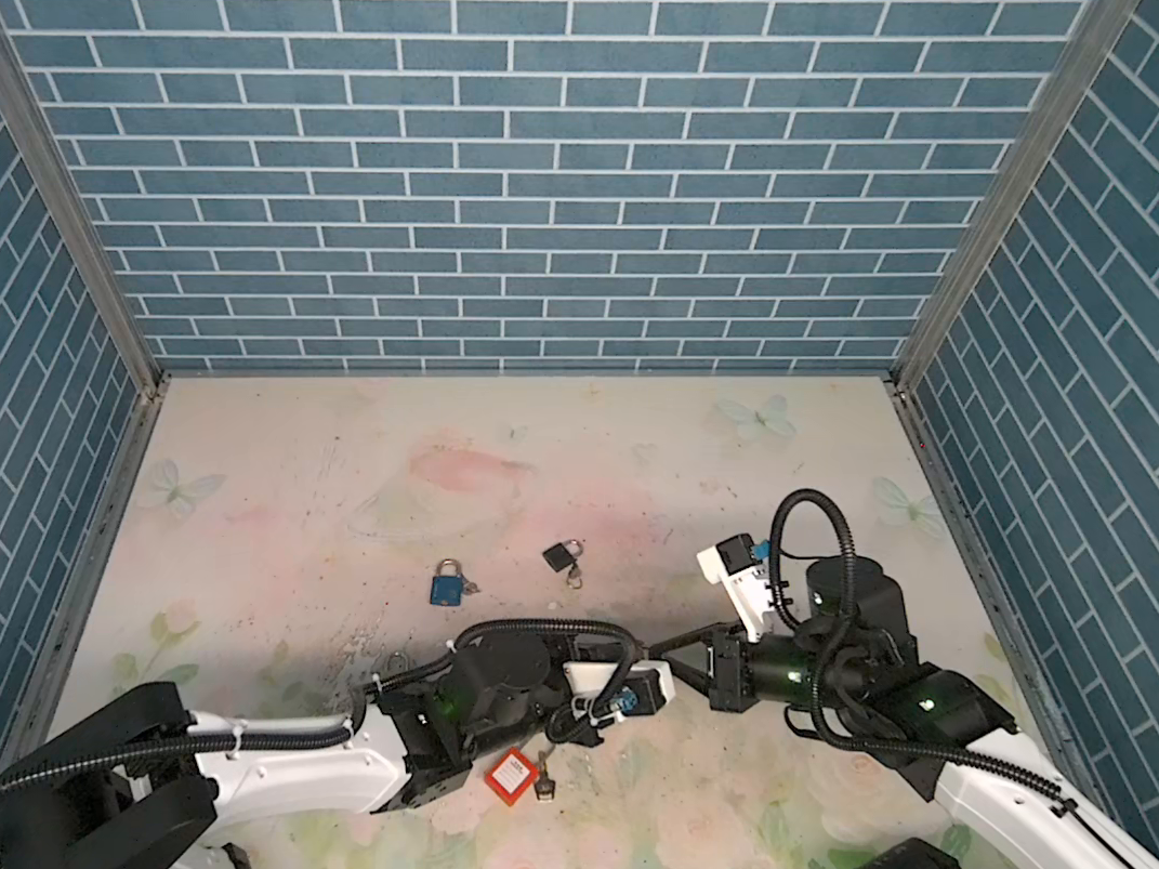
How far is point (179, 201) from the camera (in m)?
1.035
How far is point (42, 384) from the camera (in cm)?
99.5
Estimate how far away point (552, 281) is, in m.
1.135
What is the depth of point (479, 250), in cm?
109.1
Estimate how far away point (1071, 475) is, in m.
0.920
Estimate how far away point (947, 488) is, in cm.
117.2
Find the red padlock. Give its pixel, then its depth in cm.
(512, 776), 83.9 cm
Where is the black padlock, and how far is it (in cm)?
(560, 556), 102.6 cm
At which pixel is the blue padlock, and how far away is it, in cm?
(446, 587), 99.3 cm
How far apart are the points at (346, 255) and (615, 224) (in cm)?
37.0
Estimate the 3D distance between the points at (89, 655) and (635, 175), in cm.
89.0
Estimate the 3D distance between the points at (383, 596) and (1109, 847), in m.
0.730
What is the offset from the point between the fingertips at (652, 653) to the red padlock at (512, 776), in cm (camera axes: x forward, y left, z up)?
8.1, 13.1, -15.1
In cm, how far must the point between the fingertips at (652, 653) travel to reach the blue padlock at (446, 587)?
31.7
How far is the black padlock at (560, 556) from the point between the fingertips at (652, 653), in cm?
28.3
